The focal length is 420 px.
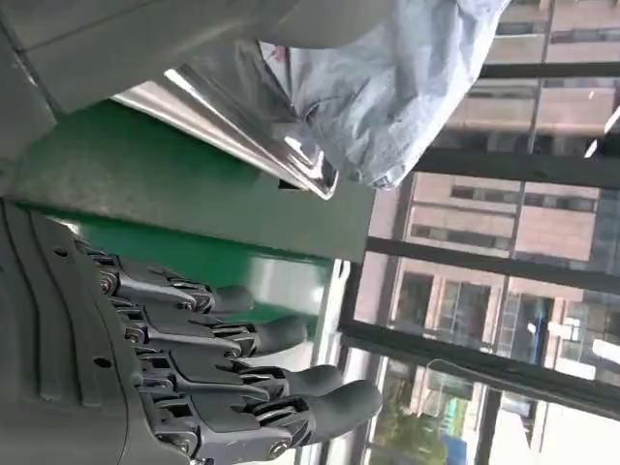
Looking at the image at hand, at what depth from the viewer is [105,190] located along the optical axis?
25.7cm

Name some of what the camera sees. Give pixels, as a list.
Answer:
- parcel (380, 87)

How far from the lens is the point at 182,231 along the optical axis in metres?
0.331

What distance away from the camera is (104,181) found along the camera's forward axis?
0.256 m

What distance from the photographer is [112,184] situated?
26.3 centimetres

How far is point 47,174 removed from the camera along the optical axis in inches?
8.76

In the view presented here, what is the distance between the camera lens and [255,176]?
41.1 centimetres

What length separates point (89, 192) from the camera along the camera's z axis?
0.248 m
